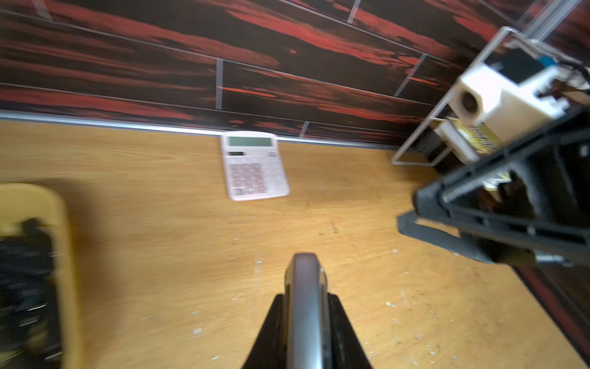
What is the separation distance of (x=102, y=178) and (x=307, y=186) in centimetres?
36.4

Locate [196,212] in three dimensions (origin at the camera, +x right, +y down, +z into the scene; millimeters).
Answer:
(-182, 41, 355)

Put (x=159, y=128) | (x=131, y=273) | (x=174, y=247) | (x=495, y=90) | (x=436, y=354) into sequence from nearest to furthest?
1. (x=495, y=90)
2. (x=131, y=273)
3. (x=174, y=247)
4. (x=436, y=354)
5. (x=159, y=128)

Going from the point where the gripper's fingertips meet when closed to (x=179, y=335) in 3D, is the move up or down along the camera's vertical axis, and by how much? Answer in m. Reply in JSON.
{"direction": "down", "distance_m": 0.123}

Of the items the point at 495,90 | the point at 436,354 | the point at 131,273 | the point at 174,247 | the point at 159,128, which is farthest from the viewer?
the point at 159,128

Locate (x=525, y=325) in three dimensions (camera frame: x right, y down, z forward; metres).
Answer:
(0.491, 0.287, 0.454)

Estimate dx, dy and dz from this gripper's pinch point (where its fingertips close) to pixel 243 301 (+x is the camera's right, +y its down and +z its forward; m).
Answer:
(-0.086, 0.106, 0.206)

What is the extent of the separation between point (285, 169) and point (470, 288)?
486 mm

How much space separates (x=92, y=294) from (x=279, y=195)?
290 mm

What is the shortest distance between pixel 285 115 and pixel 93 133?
38.6cm

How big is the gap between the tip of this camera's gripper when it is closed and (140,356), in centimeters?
26.8

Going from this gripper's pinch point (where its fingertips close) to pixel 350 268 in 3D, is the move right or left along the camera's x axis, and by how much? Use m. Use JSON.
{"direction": "right", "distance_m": 0.091}

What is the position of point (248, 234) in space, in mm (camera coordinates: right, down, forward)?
(-94, 78, 361)

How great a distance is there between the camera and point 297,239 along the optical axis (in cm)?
38.8

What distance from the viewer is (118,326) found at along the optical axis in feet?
0.803

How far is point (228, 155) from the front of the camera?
0.416 m

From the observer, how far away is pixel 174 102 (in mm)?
440

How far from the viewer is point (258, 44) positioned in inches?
15.54

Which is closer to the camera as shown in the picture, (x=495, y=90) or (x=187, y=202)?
(x=495, y=90)

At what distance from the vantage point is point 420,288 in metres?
0.416

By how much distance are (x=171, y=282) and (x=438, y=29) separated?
69.5 centimetres

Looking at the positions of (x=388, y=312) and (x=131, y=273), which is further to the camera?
(x=388, y=312)

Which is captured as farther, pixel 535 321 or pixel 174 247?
pixel 535 321

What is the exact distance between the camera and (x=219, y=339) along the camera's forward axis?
26.9 centimetres

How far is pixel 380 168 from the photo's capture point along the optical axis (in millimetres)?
610

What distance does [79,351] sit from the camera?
0.714 ft

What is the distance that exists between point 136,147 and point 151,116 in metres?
0.094
